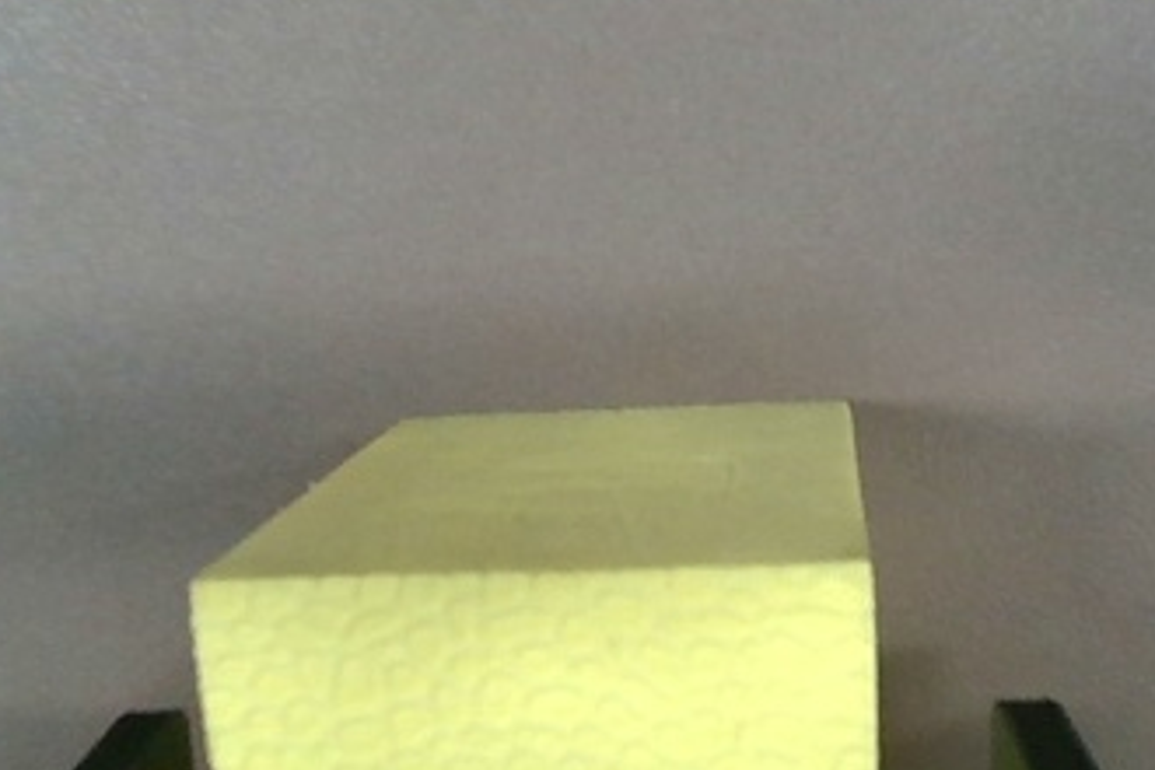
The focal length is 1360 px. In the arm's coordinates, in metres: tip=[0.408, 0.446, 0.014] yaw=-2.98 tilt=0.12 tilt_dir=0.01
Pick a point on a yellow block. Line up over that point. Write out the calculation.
Yellow block: pixel (558, 733)
Where the gripper would land: (598, 726)
Error right in the picture ≈ 0.005 m (measured parallel to the ground, though from here the point appears left of the landing spot)
Error up in the picture ≈ 0.023 m
Picture right, in the arm's axes = (cos(yaw), sin(yaw)) = (cos(-2.98), sin(-2.98)) = (-0.987, -0.161)
Picture up, in the arm's axes = (-sin(yaw), cos(yaw)) = (0.161, -0.987)
Move = error right · picture right + error up · picture up = 0.005 · (-0.987, -0.161) + 0.023 · (0.161, -0.987) = (-0.001, -0.024) m
Target = tip + move = (0.408, 0.446) + (-0.001, -0.024) = (0.407, 0.422) m
Length of the move = √((-0.001)² + (-0.024)²) = 0.024 m
Lined up before moving (within 0.02 m)? 0.024 ≥ 0.02, so no
